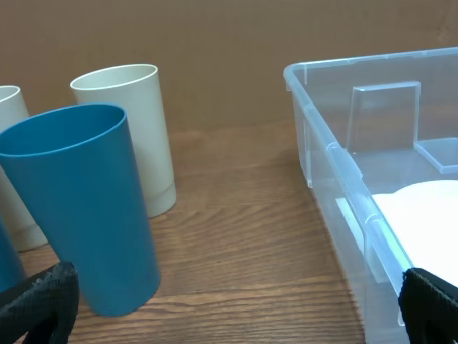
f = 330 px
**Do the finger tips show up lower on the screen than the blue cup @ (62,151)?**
yes

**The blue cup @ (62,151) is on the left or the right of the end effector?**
left

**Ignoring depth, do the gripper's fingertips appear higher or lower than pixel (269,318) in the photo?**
higher

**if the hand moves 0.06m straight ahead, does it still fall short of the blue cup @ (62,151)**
yes

